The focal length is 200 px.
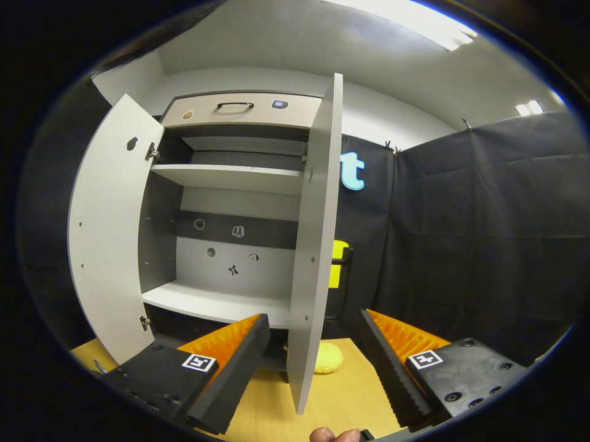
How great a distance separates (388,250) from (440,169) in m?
0.66

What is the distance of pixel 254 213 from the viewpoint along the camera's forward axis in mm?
769

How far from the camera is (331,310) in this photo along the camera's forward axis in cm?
107.1

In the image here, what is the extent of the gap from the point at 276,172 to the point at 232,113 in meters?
0.26

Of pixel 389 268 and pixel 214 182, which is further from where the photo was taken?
pixel 389 268

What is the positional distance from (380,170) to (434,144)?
44.2 cm

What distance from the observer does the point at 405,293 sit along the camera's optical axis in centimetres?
91.5

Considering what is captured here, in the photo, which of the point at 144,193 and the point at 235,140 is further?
the point at 235,140

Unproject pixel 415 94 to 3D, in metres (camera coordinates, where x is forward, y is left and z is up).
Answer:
(1.913, -1.688, 2.129)

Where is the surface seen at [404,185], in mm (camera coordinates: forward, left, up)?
(1134, -710, 269)

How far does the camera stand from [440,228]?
2.626 feet

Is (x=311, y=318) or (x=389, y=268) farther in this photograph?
(x=389, y=268)

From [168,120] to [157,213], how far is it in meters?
0.35

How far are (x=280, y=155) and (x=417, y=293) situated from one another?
1030mm

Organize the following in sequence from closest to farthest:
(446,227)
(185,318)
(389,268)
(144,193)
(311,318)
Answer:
(311,318), (144,193), (185,318), (446,227), (389,268)

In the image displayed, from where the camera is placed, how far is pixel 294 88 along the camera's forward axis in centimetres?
187.3

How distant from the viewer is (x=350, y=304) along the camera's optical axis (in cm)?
110.4

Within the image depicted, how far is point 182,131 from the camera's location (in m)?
0.50

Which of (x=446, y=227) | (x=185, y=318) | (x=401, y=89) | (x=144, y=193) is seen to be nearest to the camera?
(x=144, y=193)

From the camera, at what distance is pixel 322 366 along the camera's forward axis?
1.683 ft

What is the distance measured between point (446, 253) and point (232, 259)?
3.207 feet

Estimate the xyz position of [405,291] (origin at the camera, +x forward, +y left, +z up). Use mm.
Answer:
(923, -621, -452)

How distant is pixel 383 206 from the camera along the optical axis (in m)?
1.21
